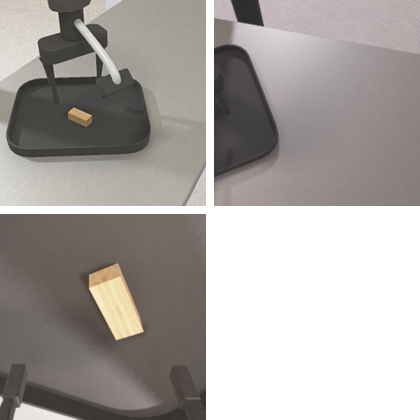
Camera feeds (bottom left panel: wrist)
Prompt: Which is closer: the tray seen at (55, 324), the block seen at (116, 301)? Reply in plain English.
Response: It's the block.

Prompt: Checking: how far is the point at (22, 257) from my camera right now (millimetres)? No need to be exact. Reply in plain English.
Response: The camera is 142 millimeters from the point at (22, 257).

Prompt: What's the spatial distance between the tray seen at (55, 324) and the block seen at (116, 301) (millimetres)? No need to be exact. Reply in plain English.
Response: Roughly 56 millimeters.

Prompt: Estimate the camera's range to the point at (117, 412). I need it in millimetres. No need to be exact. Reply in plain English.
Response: Roughly 262 millimeters from the viewpoint.

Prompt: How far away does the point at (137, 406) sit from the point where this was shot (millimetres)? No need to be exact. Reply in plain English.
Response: It's roughly 255 millimeters from the lens.

